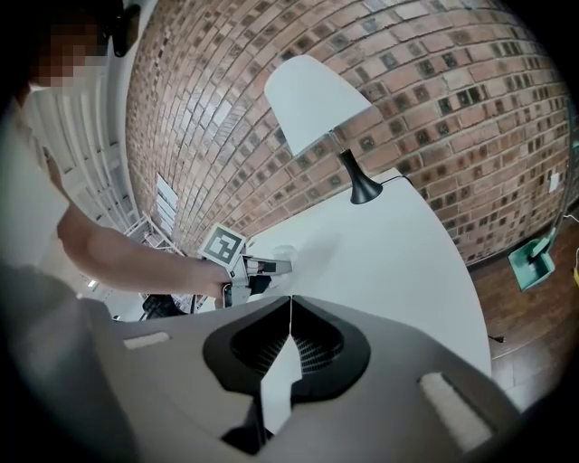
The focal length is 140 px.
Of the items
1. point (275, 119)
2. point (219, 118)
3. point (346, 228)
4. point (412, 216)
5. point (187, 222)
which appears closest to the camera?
point (412, 216)

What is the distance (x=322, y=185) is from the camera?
0.494 meters

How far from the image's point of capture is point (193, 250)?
1577mm

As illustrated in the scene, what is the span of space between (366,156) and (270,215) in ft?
1.623

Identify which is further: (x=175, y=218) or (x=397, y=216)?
(x=175, y=218)

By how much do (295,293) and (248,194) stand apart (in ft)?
1.770

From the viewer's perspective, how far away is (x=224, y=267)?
0.711 ft

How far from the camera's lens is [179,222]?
3.914 ft

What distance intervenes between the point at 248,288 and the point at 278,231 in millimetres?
363

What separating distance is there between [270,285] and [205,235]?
3.577ft

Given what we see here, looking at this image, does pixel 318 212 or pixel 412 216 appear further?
pixel 318 212

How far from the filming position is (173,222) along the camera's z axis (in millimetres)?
1272

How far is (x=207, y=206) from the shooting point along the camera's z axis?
829mm

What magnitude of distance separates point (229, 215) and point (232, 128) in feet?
1.644

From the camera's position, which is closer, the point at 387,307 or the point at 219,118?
the point at 387,307

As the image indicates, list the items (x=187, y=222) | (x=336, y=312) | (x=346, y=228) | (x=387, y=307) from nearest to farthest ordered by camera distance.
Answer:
(x=336, y=312), (x=387, y=307), (x=346, y=228), (x=187, y=222)

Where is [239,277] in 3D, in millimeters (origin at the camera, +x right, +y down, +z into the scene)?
(-91, 83, 225)

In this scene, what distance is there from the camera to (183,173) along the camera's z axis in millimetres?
706

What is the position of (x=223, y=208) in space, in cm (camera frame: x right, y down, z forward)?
(-41.8, -13.2, 78.3)

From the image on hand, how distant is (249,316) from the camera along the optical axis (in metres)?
0.065

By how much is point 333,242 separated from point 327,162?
0.293m

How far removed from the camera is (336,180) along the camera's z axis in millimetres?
462

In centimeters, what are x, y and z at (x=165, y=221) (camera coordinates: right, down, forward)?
(-157.8, -11.1, 135.4)
